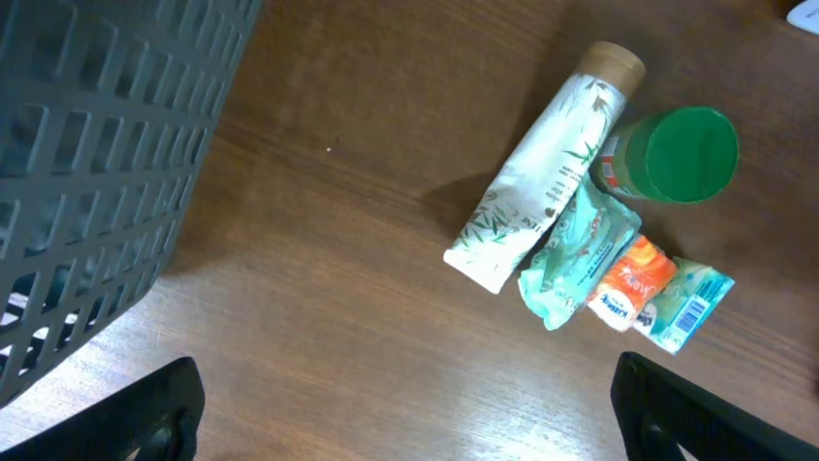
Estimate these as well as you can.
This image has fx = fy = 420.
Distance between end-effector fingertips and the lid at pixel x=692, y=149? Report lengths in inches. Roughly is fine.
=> 11 in.
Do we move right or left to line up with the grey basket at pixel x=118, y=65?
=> Left.
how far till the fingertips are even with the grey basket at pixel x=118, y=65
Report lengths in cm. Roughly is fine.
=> 11 cm.
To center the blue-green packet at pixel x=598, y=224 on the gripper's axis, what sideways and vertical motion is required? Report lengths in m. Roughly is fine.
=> Right 0.15 m, then down 0.07 m.
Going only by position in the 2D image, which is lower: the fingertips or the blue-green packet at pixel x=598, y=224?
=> The fingertips.
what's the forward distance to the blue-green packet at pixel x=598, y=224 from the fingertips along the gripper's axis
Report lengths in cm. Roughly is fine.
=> 23 cm.
